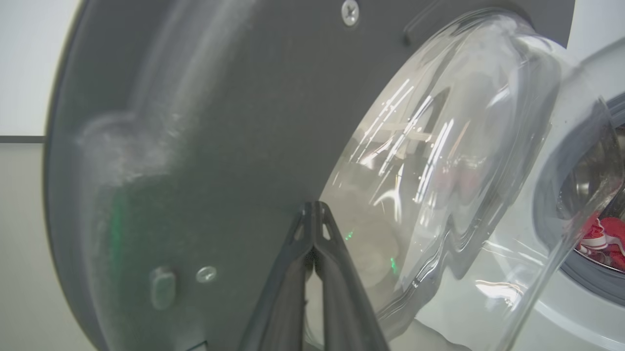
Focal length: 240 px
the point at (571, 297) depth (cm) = 36.0
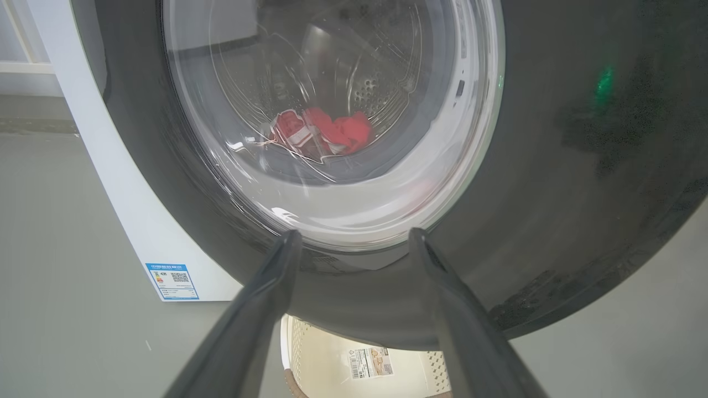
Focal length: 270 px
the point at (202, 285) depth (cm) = 52.5
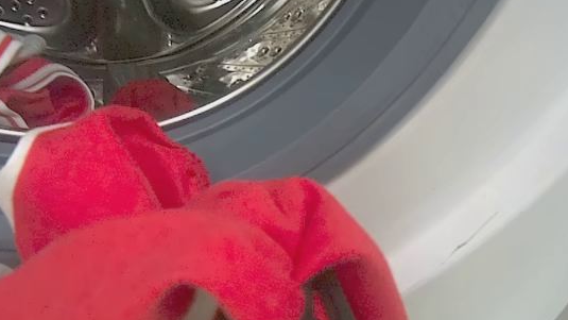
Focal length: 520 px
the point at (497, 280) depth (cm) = 27.0
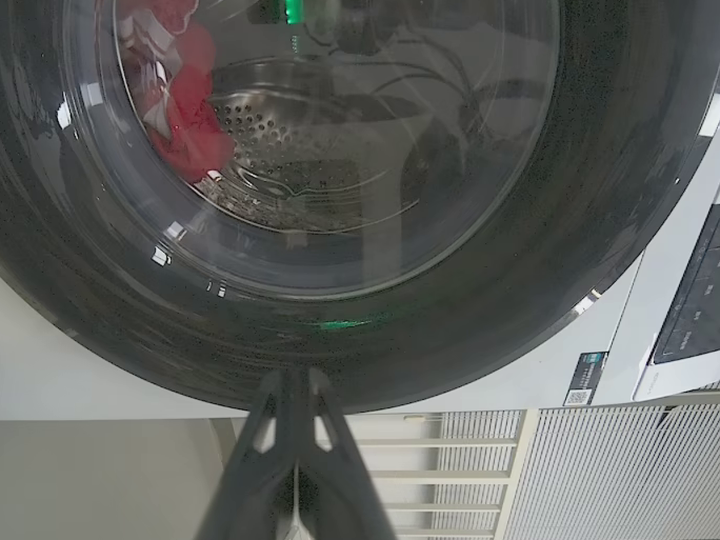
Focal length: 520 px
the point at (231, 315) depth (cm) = 39.0
